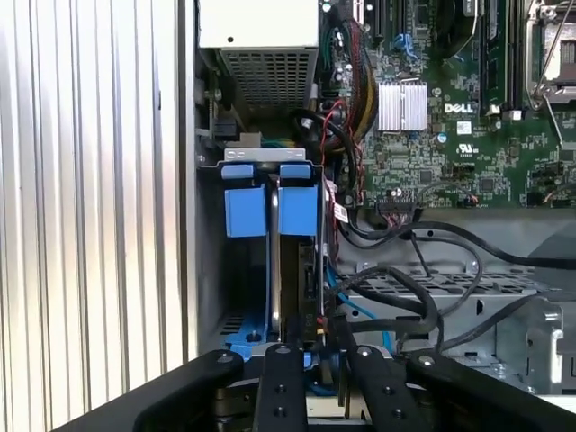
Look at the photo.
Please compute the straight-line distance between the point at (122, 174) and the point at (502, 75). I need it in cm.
approx 36.1 cm
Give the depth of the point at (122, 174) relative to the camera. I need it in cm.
Depth: 35.0 cm.
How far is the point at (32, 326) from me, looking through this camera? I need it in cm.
The point at (32, 326) sits about 34.9 cm away.
